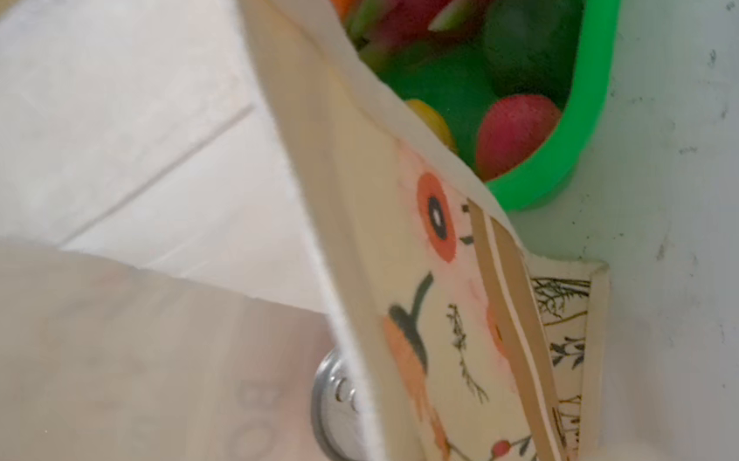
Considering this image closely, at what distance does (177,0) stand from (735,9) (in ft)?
1.121

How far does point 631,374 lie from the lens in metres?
0.291

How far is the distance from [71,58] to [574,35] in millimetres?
278

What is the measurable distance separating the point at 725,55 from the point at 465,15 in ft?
0.497

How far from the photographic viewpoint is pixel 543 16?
320 mm

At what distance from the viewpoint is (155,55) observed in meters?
0.094

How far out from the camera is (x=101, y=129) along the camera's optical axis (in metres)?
0.107

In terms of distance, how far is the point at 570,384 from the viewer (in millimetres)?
308

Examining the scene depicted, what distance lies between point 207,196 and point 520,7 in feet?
0.837

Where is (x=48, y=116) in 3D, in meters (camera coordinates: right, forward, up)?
(-0.047, 0.104, 0.015)

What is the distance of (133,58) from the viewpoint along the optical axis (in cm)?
9.5

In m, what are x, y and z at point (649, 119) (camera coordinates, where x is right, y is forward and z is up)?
(0.165, 0.326, 0.061)

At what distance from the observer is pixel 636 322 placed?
29.8 centimetres

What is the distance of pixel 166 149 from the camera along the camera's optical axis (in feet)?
0.370

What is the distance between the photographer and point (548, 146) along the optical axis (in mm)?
258

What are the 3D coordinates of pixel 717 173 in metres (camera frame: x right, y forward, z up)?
(0.191, 0.295, 0.030)

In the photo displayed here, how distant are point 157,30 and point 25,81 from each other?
0.023 m

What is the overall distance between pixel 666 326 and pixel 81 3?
288 mm
